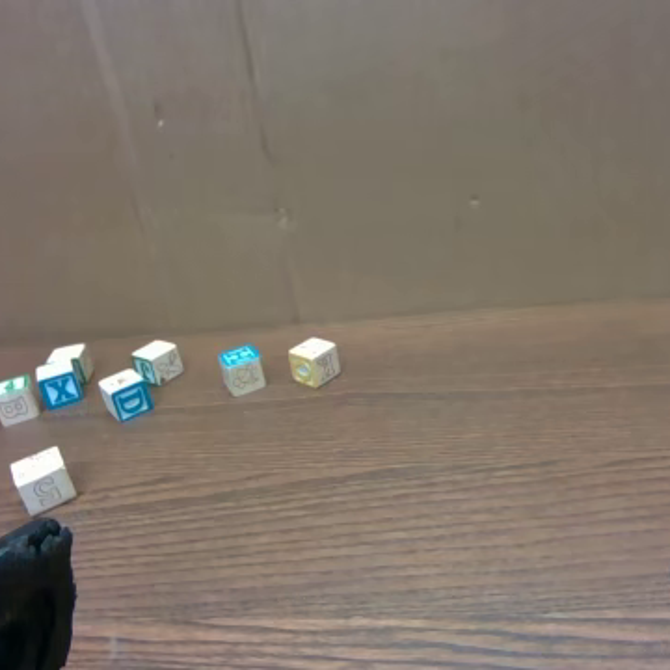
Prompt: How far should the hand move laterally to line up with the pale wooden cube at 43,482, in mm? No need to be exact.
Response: left 232 mm

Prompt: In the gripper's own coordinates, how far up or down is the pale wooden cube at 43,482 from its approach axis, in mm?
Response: down 187 mm

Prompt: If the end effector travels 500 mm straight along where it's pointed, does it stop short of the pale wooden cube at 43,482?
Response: nope

